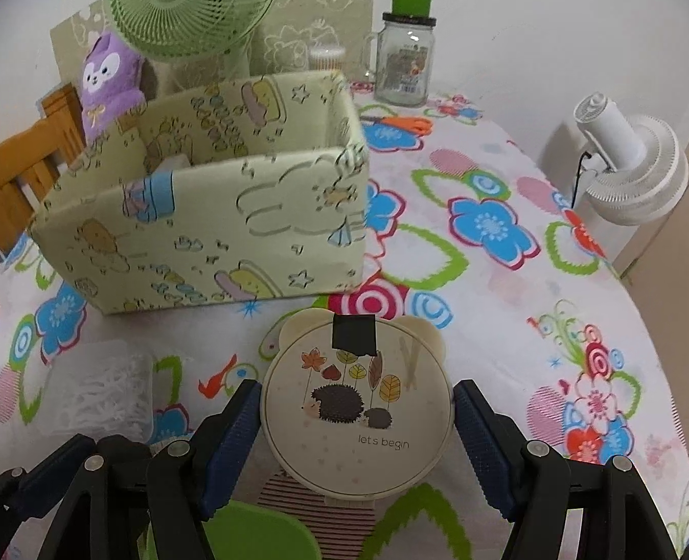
camera depth of pixel (278,320) (centimetres) = 18.3
measured depth of pixel (287,408) (centimetres) = 10.7
measured depth of pixel (287,139) (centimetres) = 24.6
camera depth of pixel (553,274) (centimetres) = 20.5
true distance pixel (553,274) to pixel (287,408) (centimetres) = 21.4
